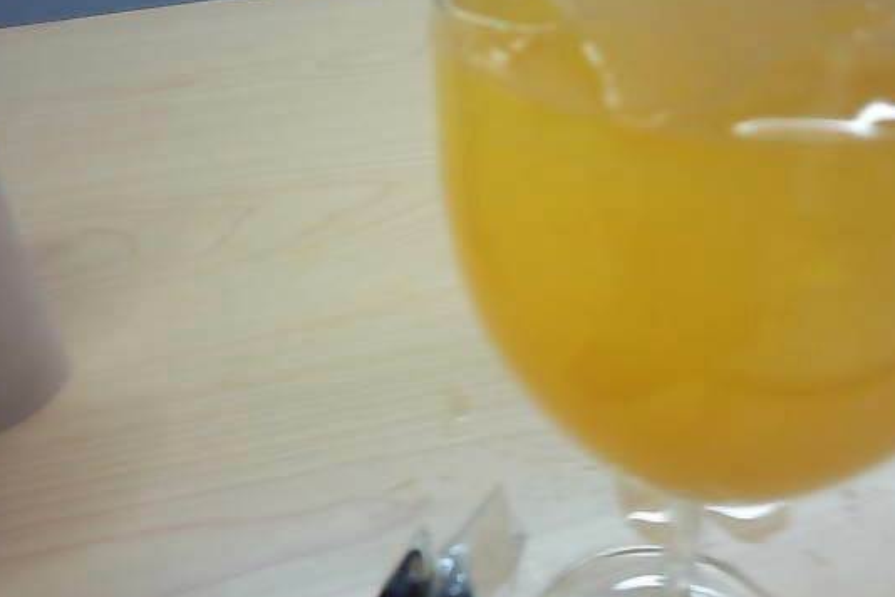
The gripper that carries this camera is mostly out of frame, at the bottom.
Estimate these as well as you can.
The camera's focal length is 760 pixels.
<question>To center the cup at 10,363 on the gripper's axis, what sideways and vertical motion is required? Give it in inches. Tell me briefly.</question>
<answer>It's 6.5in left and 3.0in down.</answer>
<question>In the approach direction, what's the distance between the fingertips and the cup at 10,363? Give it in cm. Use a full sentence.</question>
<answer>The forward distance from the fingertips along the approach axis to the cup at 10,363 is 15.4cm.</answer>
